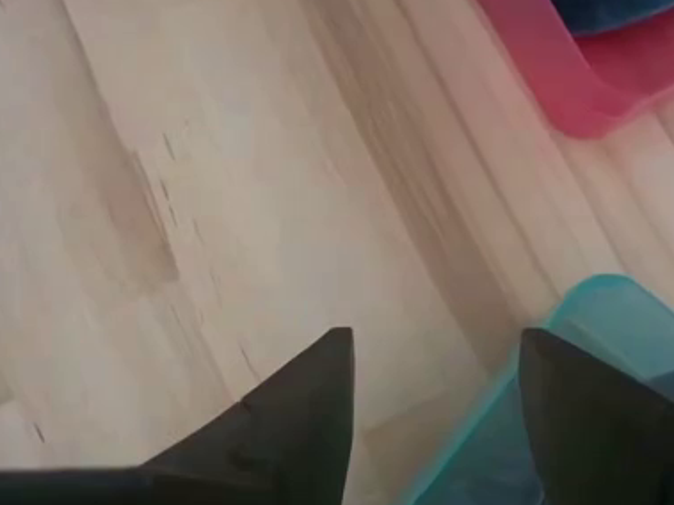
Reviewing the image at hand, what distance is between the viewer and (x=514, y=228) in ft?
0.93

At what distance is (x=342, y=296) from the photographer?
0.28m

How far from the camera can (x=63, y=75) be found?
320 millimetres

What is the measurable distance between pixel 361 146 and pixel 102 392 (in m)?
0.17

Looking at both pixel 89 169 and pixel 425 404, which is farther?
pixel 89 169

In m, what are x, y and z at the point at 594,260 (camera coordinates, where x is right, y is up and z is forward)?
(0.128, -0.004, 0.275)

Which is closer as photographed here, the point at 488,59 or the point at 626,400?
the point at 626,400

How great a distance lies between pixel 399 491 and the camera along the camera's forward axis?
262 millimetres

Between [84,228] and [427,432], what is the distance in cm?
19.7

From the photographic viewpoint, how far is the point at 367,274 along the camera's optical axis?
0.931ft

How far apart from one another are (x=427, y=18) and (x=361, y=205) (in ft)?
0.36

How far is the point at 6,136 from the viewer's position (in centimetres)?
31.5

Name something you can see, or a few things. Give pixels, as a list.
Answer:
- pink bin [660, 82]
- teal bin [525, 463]

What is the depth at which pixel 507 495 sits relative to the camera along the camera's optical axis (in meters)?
0.20

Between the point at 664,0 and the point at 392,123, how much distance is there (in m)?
0.14

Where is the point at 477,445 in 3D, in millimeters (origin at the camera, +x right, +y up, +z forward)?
(51, -69, 203)

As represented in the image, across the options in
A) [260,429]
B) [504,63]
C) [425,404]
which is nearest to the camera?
[260,429]

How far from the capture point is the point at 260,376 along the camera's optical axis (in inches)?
10.95
